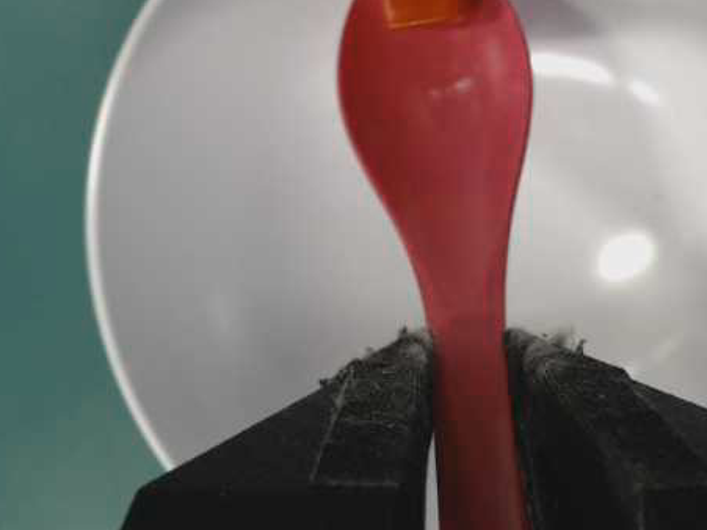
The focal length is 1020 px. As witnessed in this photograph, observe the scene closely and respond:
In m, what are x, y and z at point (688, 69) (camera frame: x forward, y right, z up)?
(0.211, 0.070, 0.041)

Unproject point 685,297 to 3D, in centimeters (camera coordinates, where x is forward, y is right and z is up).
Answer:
(21.8, 7.2, -0.7)

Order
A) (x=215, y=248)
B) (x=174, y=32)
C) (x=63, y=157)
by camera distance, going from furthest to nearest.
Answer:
(x=63, y=157)
(x=215, y=248)
(x=174, y=32)

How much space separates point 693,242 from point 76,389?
0.177 metres

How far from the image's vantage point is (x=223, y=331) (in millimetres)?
235

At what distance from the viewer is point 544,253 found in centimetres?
23.6

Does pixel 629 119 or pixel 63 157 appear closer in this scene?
pixel 629 119

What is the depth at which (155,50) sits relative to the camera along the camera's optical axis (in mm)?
204

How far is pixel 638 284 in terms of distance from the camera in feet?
0.746

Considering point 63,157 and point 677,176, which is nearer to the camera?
point 677,176

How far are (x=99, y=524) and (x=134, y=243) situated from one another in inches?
5.09

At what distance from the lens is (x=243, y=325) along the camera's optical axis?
239 millimetres

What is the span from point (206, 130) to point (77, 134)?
2.55 inches

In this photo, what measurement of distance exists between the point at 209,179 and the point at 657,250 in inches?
3.95

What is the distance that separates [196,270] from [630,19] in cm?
10.8

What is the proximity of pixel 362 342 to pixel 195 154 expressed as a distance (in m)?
0.061

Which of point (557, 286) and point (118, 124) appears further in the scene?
point (557, 286)

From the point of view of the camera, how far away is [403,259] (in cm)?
24.6

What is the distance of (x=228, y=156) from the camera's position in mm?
228

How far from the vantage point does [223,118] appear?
22.3 cm

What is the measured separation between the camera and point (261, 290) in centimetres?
24.2

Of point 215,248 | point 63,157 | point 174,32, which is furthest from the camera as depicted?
point 63,157

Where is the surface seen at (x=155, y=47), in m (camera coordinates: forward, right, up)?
(0.203, -0.038, 0.042)
